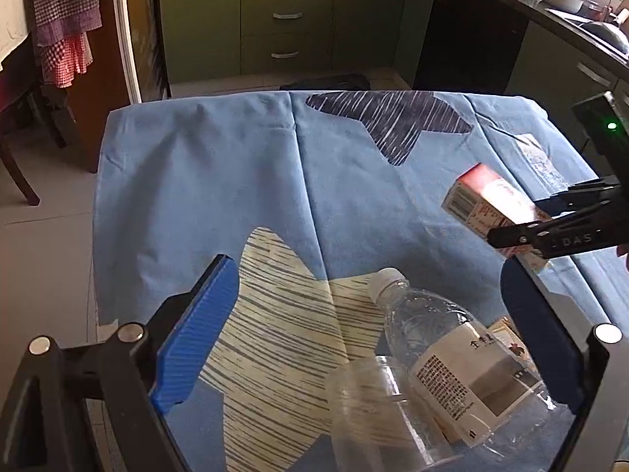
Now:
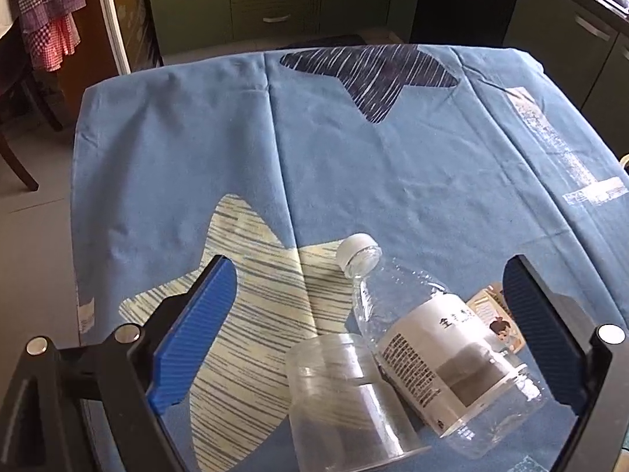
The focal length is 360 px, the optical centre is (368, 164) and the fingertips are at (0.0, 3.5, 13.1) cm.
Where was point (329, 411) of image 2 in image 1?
[365, 429]
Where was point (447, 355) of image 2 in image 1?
[478, 372]
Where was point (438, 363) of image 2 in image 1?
[470, 379]
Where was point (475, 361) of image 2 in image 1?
[502, 377]
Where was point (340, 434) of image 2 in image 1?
[378, 450]
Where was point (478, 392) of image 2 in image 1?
[506, 403]
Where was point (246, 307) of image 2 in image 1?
[280, 334]
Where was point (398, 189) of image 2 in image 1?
[420, 228]
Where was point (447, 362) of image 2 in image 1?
[478, 378]
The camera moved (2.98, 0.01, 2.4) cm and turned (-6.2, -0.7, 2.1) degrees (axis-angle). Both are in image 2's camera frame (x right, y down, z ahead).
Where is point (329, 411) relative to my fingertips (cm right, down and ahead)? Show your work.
Match in image 1: (365, 429)
Lens distortion: too large to triangulate
Depth ~ 14.6 cm
Right of the camera ~ -1.9 cm
Down from the camera ~ 12.1 cm
From the fingertips = (right, down, depth) - fingertips = (-1.9, 12.1, 14.6) - (0.0, 3.5, 13.1) = (-1.9, 8.6, 1.5) cm
Between the fingers? no
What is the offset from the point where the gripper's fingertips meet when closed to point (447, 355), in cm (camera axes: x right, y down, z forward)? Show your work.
Match in image 1: (478, 372)
Lens distortion: too large to triangulate
Depth ~ 16.5 cm
Right of the camera ~ 4.1 cm
Down from the camera ~ 9.9 cm
From the fingertips = (right, down, depth) - fingertips = (4.1, 9.9, 16.5) - (0.0, 3.5, 13.1) = (4.1, 6.4, 3.4) cm
Between the fingers? no
